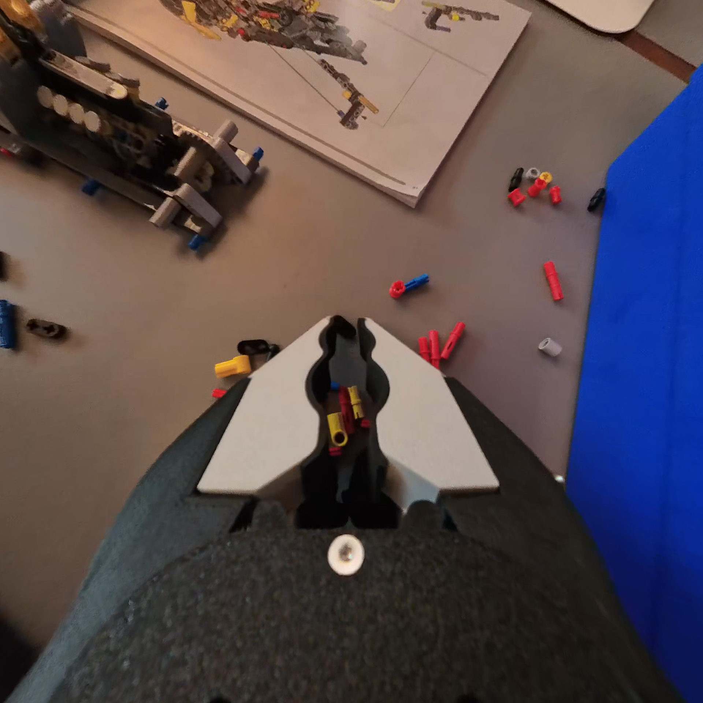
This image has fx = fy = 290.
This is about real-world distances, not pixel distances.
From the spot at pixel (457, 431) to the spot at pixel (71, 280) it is 198 millimetres.
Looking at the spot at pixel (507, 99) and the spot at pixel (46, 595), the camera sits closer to the spot at pixel (46, 595).
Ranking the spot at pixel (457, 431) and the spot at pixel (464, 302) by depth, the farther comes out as the spot at pixel (464, 302).
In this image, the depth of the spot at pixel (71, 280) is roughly 154 millimetres.
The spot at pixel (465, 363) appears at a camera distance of 162 millimetres.
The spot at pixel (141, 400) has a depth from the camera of 144 millimetres.
